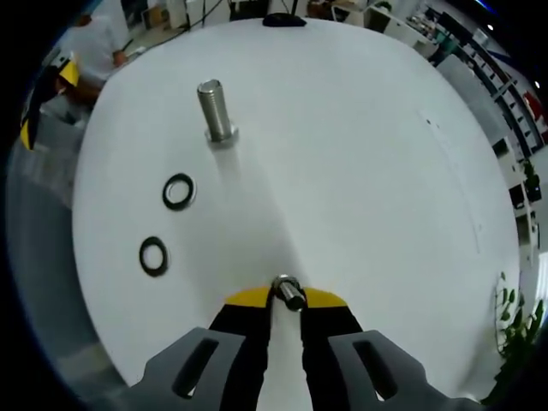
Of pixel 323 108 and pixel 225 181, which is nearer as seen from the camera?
pixel 225 181

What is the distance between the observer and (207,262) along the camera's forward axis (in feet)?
0.432

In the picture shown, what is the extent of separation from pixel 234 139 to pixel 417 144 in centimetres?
23.8

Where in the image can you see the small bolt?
(289, 292)

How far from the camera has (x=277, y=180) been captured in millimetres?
154

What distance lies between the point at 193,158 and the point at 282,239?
110mm

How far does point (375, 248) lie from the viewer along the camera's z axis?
14.6 centimetres

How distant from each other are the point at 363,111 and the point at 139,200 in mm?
272

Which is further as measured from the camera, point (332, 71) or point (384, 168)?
point (332, 71)

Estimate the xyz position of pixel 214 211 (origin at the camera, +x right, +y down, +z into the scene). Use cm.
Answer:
(-5.4, 0.1, 14.2)

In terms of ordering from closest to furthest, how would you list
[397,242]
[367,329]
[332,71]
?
[367,329], [397,242], [332,71]

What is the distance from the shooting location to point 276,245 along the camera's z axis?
0.459ft

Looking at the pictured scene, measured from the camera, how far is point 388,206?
15.8cm

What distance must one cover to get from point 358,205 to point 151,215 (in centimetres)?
18.9

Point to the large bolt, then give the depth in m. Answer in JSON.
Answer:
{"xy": [216, 111], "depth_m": 0.117}

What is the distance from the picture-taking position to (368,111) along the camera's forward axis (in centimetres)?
19.1

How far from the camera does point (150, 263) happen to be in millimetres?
125

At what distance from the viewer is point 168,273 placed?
0.411ft

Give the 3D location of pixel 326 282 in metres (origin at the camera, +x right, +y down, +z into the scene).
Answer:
(0.037, 0.059, 0.135)
